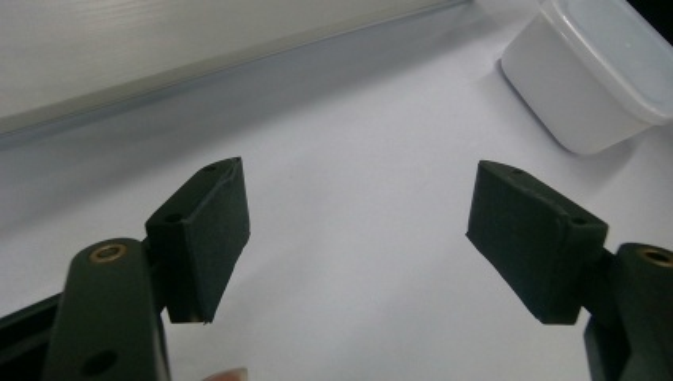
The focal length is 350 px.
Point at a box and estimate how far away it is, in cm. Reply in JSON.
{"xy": [592, 78], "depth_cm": 24.3}
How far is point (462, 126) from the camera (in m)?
0.258
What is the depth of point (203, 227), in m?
0.078
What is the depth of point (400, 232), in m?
0.200
